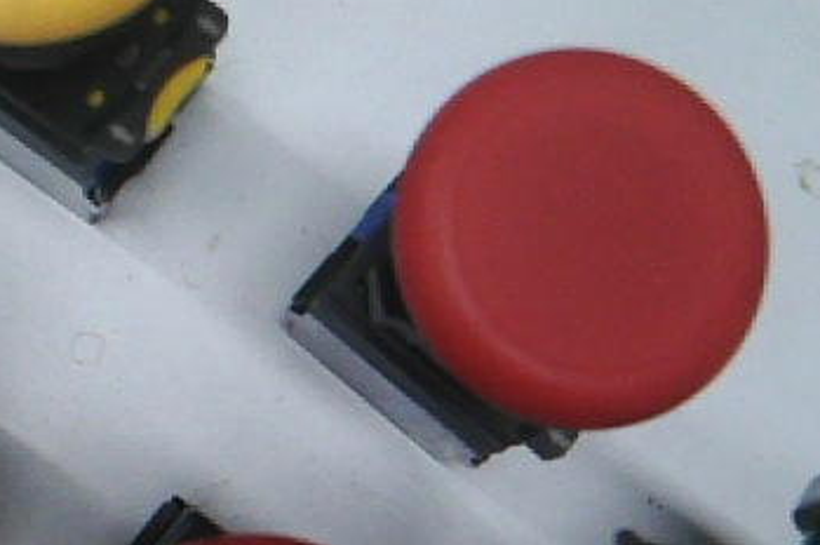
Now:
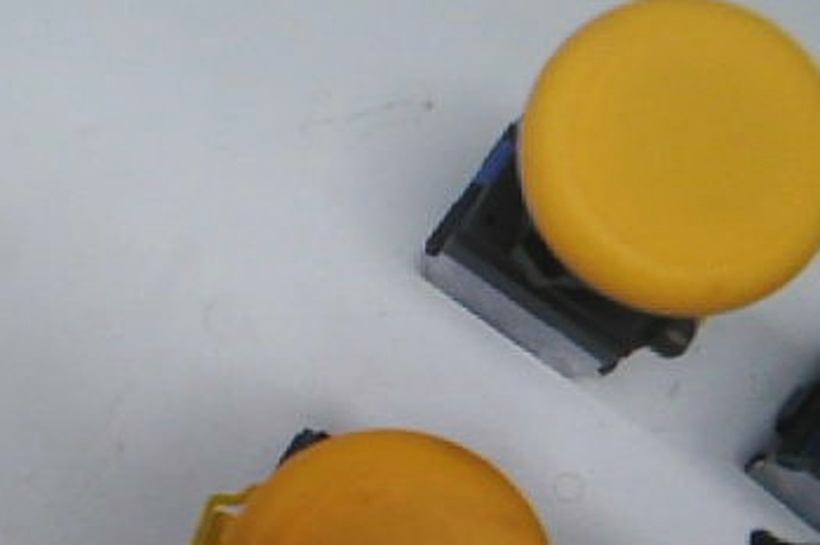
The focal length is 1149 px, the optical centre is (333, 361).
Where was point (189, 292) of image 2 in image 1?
out of view
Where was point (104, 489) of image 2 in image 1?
out of view
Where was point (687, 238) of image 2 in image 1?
out of view
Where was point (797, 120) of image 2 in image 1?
out of view
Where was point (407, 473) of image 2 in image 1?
out of view
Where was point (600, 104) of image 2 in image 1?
out of view
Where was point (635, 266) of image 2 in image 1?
out of view
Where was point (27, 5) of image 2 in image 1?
out of view
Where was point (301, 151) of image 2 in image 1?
out of view
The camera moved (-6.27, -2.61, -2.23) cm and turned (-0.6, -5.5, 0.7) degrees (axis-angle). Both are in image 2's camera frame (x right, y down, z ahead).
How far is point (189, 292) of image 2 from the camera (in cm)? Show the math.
In image 1: out of view, so can't triangulate
Depth by eye ≈ 20.3 cm
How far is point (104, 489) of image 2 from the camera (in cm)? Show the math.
In image 1: out of view, so can't triangulate
Depth by eye ≈ 19.8 cm
